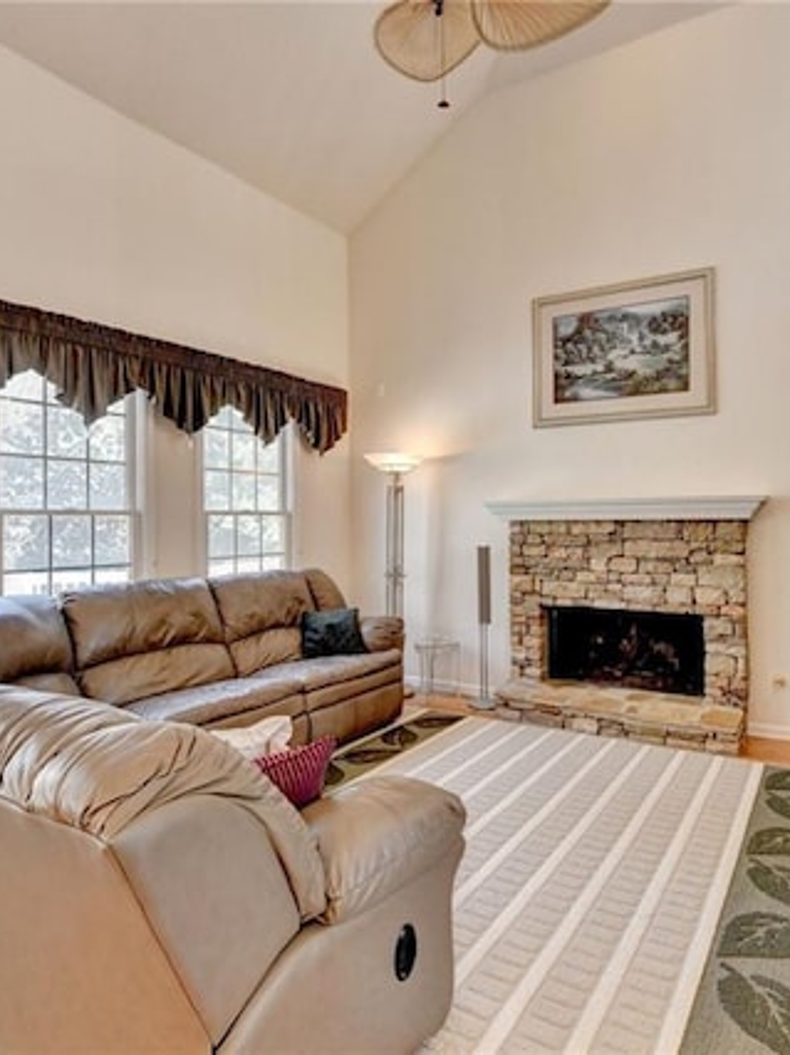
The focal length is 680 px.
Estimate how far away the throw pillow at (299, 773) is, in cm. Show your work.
Edges: (260, 770), (334, 746)
Physical size ≈ 17.0 cm
Size in the image = √((334 - 260)² + (770 - 746)²) = 78 px
Distance from the camera = focal length × physical size / size in the image = 680 × 17.0 / 78 = 148.2 cm
